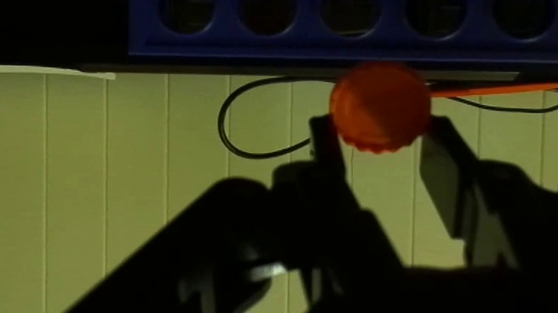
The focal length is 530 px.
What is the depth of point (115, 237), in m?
0.715
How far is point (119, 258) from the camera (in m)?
0.716
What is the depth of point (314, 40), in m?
0.219
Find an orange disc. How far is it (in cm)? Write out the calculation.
Location: (379, 99)
Endpoints: (330, 108), (430, 108)
Apparent span = 430 - 330 = 100 px
Physical span ~ 3.0 cm
Distance = focal length * physical span / apparent span = 530 * 3.0 / 100 = 15.9 cm
